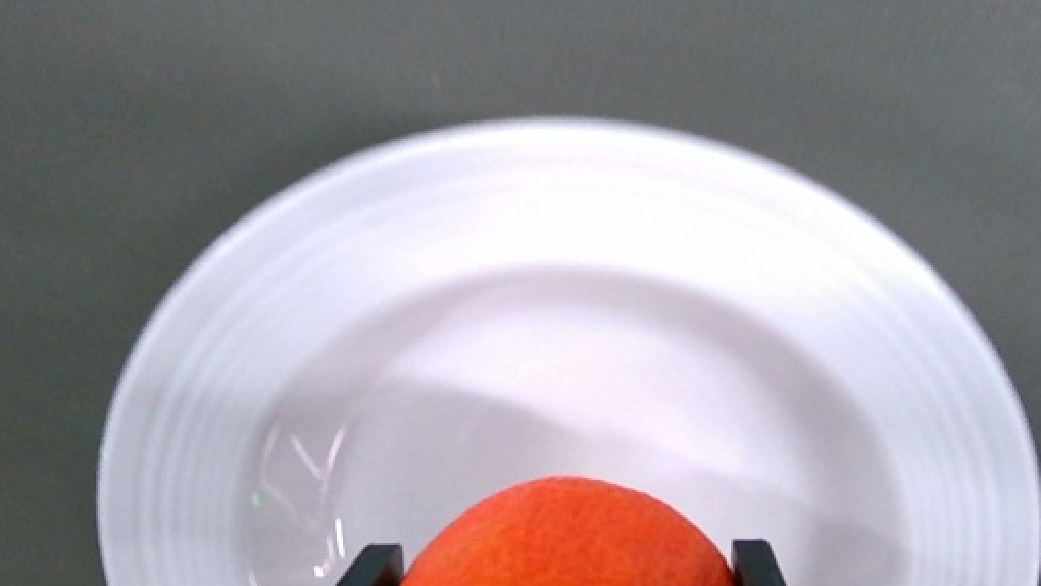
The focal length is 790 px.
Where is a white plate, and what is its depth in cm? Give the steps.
Location: (474, 311)
Opposite edges: (111, 412), (1012, 392)
Apparent size = sqrt((1012 - 111)**2 + (412 - 392)**2) = 901 px
Actual size ~ 19.8 cm
Depth = focal length * actual size / apparent size = 790 * 19.8 / 901 = 17.4 cm
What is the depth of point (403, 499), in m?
0.200
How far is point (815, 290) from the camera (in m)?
0.166
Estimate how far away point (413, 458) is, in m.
0.196
